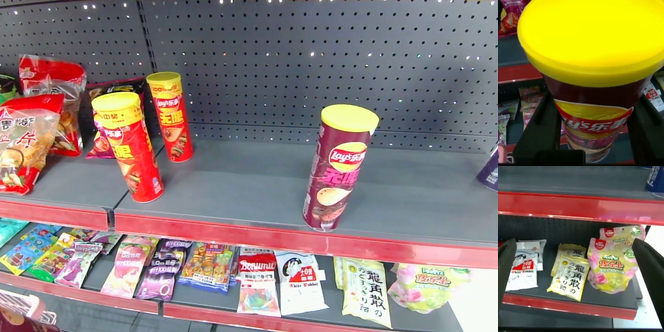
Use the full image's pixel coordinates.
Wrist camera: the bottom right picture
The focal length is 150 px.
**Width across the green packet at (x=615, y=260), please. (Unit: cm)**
15.6 cm.

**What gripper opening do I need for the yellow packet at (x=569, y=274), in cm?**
11.5 cm.

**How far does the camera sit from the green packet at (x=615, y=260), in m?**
0.500 m.

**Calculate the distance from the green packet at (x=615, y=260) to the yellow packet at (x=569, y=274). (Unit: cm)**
19.5 cm.

